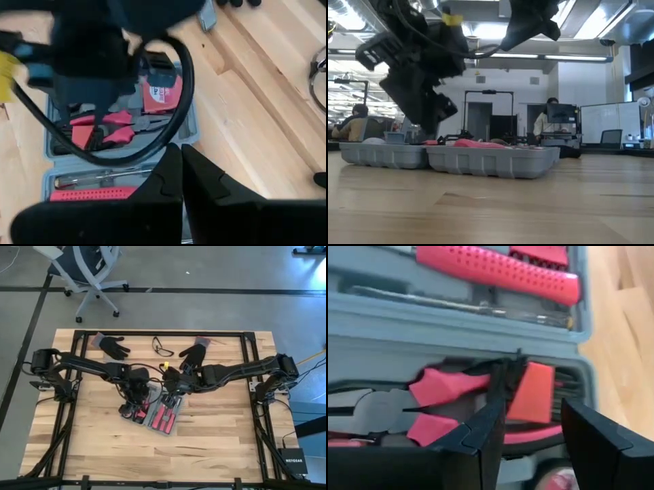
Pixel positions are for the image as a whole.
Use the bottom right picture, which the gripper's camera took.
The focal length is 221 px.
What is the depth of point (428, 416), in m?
0.122
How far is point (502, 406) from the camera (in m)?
0.093
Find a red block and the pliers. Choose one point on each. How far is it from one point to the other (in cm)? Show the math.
Red block: pixel (528, 392), depth: about 13.9 cm
Pliers: pixel (384, 408), depth: about 12.0 cm
Difference across the image: about 8.1 cm
Depth difference = 13.9 - 12.0 = 1.9 cm
Distance = sqrt(difference across the image^2 + depth difference^2) = sqrt(8.1^2 + 1.9^2) = 8.3 cm
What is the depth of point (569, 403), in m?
0.101
